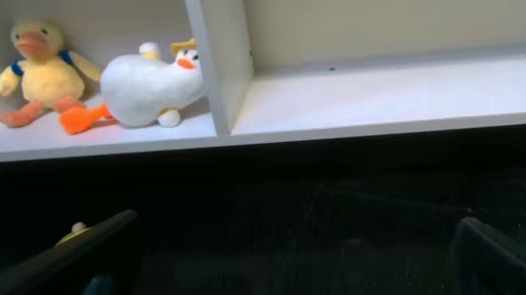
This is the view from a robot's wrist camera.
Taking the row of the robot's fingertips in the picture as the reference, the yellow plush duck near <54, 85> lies above it.
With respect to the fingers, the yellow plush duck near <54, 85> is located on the left.
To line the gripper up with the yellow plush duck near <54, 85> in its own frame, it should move 31.0 cm left and 8.0 cm down.
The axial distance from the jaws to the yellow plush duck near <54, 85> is 29.4 cm.
